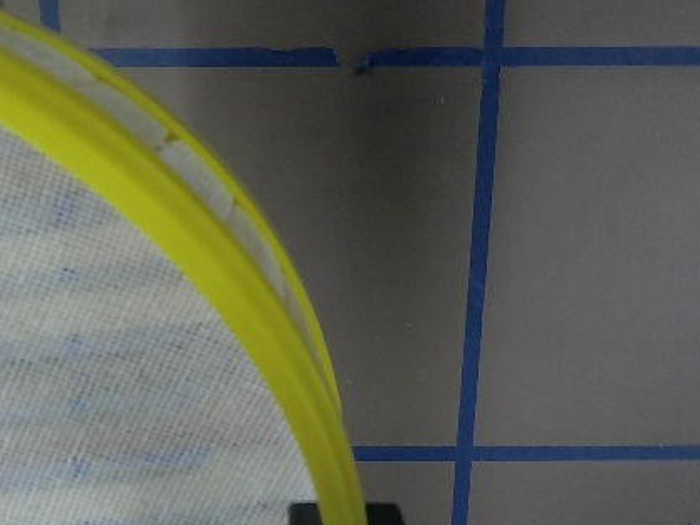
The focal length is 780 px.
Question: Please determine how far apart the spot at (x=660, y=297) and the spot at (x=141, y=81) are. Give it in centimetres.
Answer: Approximately 32.2 cm.

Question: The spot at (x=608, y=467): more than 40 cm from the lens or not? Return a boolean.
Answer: True

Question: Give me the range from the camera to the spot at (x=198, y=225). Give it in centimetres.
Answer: Approximately 11.3 cm.

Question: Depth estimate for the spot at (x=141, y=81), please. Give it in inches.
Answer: Approximately 16.3 in.

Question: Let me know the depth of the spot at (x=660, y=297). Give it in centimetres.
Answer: Approximately 46.8 cm.

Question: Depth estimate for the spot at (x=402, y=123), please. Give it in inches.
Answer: Approximately 16.9 in.

